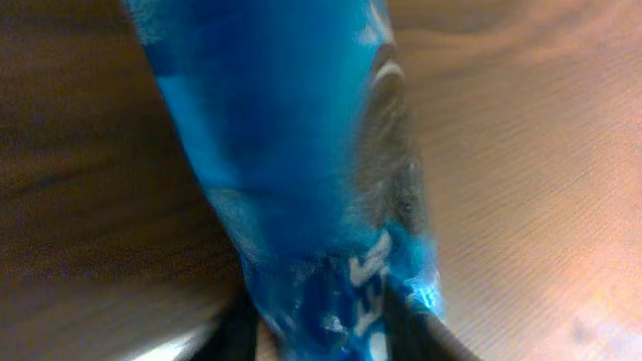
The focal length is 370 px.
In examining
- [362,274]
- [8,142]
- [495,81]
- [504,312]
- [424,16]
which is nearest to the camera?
[8,142]

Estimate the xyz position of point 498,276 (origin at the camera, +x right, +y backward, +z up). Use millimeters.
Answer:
(88, -185, -48)

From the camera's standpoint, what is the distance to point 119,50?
73mm

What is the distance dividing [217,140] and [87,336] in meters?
0.053

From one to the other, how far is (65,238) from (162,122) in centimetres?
3.1

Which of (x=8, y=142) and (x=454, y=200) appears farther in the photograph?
(x=454, y=200)

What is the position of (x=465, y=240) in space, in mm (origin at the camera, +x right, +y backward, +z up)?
(62, -161, -26)

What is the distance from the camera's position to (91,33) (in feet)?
0.227

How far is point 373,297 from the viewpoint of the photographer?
0.087 meters

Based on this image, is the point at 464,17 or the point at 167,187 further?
the point at 464,17

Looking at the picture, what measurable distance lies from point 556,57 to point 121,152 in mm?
187

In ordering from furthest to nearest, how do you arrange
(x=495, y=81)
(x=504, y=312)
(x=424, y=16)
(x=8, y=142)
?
(x=504, y=312), (x=495, y=81), (x=424, y=16), (x=8, y=142)

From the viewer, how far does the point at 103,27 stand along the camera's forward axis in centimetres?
7.0

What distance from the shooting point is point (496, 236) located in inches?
6.88

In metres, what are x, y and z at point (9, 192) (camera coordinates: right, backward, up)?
(-0.059, -0.067, -0.002)

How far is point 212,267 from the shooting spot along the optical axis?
0.095m

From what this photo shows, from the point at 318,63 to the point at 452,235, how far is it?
0.330ft

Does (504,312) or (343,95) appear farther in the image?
(504,312)

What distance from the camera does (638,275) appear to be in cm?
33.8

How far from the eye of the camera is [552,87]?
6.94 inches

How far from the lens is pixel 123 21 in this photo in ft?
0.236

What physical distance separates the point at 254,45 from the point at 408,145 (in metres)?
0.067

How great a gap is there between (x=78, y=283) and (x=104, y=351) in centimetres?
1.9
